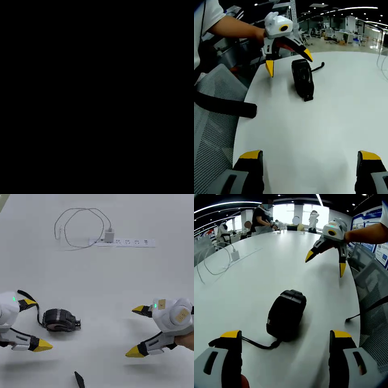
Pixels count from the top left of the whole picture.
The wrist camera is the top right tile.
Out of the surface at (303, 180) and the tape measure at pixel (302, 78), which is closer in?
the surface at (303, 180)

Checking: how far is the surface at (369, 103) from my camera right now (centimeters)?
18.8 centimeters

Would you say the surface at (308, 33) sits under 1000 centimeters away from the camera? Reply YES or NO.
YES

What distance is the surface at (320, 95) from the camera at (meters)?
0.247 meters

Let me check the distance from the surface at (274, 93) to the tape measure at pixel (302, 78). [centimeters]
11.0 centimeters

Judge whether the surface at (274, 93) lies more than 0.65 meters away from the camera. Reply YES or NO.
NO

